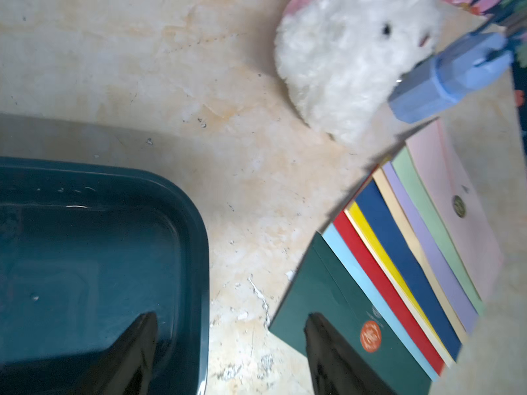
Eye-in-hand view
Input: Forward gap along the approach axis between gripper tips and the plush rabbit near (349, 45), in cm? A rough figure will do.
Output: 14 centimetres forward.
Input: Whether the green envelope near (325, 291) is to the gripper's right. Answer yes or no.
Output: Yes
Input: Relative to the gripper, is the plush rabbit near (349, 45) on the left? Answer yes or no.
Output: No
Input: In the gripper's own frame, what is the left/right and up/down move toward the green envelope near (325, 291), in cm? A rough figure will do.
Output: Shift 10 centimetres right and 10 centimetres down.
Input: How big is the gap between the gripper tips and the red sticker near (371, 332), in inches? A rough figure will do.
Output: The red sticker near (371, 332) is 9 inches away.
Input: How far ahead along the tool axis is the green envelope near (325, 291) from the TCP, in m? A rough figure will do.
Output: The green envelope near (325, 291): 0.11 metres.
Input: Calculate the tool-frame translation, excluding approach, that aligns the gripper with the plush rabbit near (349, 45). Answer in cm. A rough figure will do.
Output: Go 9 centimetres right and 11 centimetres up.
